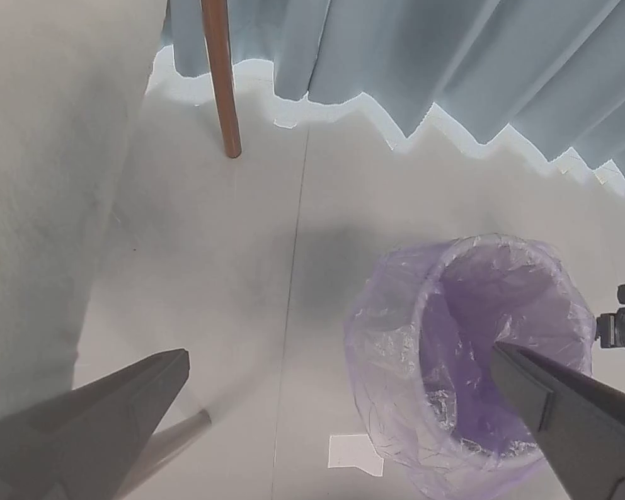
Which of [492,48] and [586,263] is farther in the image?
[586,263]

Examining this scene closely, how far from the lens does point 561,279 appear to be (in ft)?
1.013

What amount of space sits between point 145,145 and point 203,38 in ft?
0.698

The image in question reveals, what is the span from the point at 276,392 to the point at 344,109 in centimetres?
53.5

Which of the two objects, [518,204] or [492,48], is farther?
[518,204]

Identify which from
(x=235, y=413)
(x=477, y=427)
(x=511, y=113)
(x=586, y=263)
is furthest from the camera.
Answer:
(x=586, y=263)

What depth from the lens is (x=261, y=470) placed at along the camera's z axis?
1.386ft

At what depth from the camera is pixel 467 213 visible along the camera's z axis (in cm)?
60.6

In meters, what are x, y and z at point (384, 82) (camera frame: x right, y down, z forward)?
(0.140, -0.323, 0.572)

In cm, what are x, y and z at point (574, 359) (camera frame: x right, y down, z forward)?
(28.0, 13.2, 29.1)

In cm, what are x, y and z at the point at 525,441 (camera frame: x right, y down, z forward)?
(19.0, 18.6, 25.1)

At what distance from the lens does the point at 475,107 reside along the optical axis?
23.08 inches

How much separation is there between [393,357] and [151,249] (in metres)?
0.397

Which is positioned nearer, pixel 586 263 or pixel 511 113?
pixel 511 113

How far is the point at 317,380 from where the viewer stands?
1.559ft

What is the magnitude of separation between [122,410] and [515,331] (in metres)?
0.413

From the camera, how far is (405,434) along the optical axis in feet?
0.771

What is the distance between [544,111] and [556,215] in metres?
0.246

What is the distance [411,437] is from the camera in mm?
235

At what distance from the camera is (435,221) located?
58.7cm

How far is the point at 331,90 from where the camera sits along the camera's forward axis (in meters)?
0.552

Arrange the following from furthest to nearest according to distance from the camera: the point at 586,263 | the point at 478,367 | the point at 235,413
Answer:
the point at 586,263, the point at 235,413, the point at 478,367

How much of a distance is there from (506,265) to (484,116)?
414mm
